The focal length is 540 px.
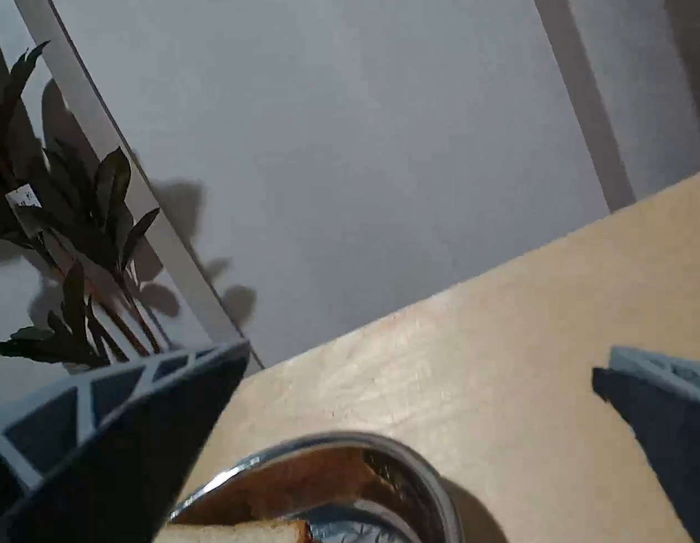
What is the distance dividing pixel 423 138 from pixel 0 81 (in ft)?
3.887

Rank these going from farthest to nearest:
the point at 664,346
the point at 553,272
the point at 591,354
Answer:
1. the point at 553,272
2. the point at 591,354
3. the point at 664,346

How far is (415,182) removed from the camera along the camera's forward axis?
1723 mm

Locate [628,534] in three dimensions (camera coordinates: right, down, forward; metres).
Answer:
(0.110, 0.109, 0.206)

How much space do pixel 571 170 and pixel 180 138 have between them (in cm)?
121.7

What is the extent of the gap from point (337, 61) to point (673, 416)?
1.644 m

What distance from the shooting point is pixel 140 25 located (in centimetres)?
157.6

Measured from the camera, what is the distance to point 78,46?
5.276ft

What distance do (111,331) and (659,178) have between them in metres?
1.826

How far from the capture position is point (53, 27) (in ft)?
5.000

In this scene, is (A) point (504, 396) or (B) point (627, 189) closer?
(A) point (504, 396)

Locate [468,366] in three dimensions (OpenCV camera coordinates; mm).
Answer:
(75, 64, 352)

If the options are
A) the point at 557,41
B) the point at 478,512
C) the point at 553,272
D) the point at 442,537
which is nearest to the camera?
the point at 442,537

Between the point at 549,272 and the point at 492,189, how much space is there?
1.220m

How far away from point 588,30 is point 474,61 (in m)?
0.456

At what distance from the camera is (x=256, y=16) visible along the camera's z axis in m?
1.551

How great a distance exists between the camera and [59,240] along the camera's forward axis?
60.67 inches

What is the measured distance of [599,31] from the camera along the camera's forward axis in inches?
60.01

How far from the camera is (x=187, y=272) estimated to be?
1.788 m

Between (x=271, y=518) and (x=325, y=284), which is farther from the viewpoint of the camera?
(x=325, y=284)

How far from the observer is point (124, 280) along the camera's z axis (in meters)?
1.636

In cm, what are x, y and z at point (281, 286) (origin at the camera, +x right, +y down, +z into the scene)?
(-23.8, 5.8, 188.6)

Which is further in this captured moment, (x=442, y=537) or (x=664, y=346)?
(x=664, y=346)
